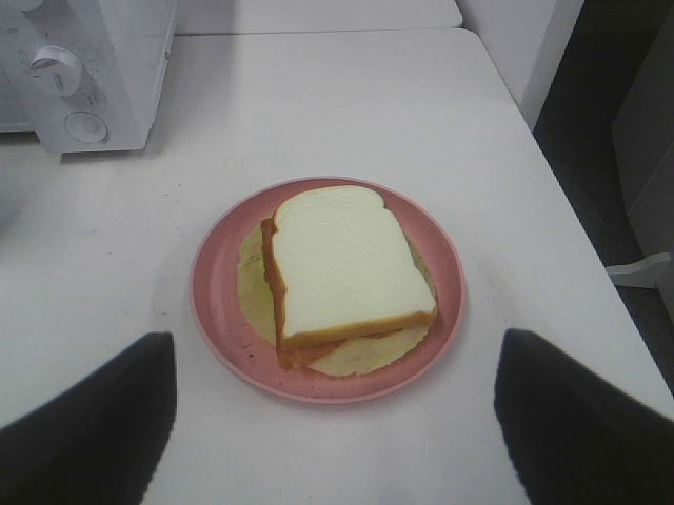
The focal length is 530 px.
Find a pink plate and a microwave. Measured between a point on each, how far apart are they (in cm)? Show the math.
Pink plate: pixel (235, 342), depth ≈ 38.2 cm
Microwave: pixel (82, 62), depth ≈ 43.4 cm
Gap in the image plane ≈ 25.6 cm
Depth gap = 43.4 - 38.2 = 5.2 cm
Distance = √(gap in the image plane² + depth gap²) = √(25.6² + 5.2²) = 26.1 cm
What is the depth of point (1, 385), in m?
0.369
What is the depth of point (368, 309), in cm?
35.2
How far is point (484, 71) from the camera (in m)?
0.636
